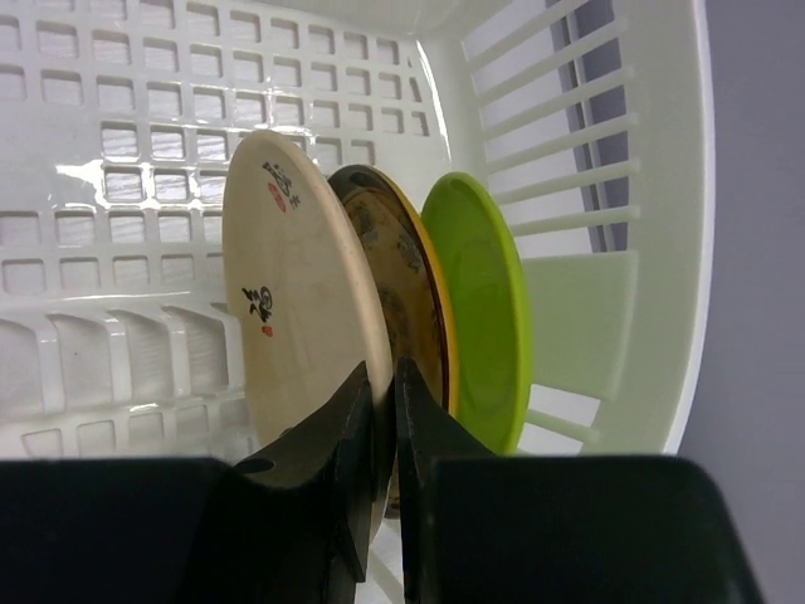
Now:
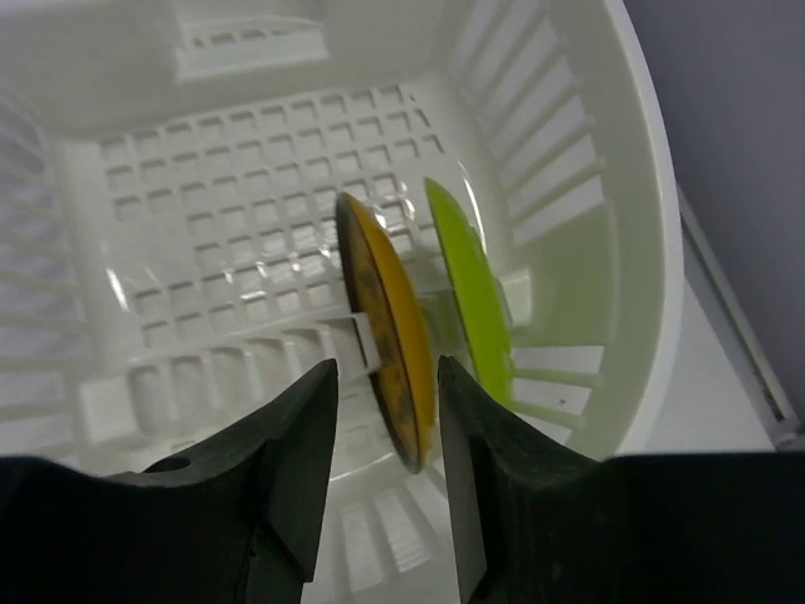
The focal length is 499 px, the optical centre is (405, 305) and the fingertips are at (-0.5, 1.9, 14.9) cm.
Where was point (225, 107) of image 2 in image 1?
out of view
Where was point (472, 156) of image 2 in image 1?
[456, 151]
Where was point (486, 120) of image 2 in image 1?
[488, 117]
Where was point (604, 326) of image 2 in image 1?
[604, 379]
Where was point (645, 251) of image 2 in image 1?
[672, 317]
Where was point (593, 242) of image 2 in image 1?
[600, 293]
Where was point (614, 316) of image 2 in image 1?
[621, 373]
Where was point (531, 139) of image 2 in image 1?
[540, 157]
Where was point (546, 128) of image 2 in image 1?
[566, 153]
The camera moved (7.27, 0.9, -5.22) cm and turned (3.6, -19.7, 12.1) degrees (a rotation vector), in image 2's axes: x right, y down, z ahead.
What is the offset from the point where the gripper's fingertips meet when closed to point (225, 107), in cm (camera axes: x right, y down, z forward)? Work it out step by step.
In image 1: out of view, so can't triangulate
Depth by eye ≈ 32.9 cm
Right of the camera = (x - centre x) * depth / focal length = (225 - 405) * 32.9 / 499 = -11.9 cm
Down from the camera = (y - centre y) * depth / focal length = (107 - 305) * 32.9 / 499 = -13.1 cm
Offset = (right, down, depth) - fingertips = (-11.9, -13.1, 32.9) - (-0.5, 1.9, 14.9) = (-11.4, -15.0, 18.0) cm
Between the fingers? no
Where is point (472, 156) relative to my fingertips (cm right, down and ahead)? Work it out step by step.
In image 1: (456, 151)
Lens distortion: small
Without the rotation = (456, 151) rotated by (-3.6, 19.7, -12.1) degrees = (605, 146)
Parallax in x = 605 - 472 = 133 px
Pixels from centre = 605 - 405 = 200 px
Depth = (focal length * move right - pixels from centre * move ahead) / parallax = (499 * 7.27 - 200 * (-5.22)) / 133 = (3627.73 - (-1044)) / 133 = 4671.73 / 133 = 35.1 cm
Right of the camera = (x - centre x) * depth / focal length = (472 - 405) * 35.1 / 499 = 4.7 cm
Down from the camera = (y - centre y) * depth / focal length = (156 - 305) * 35.1 / 499 = -10.5 cm
Offset = (right, down, depth) - fingertips = (4.7, -10.5, 35.1) - (-0.5, 1.9, 14.9) = (5.2, -12.4, 20.2) cm
Between the fingers? no
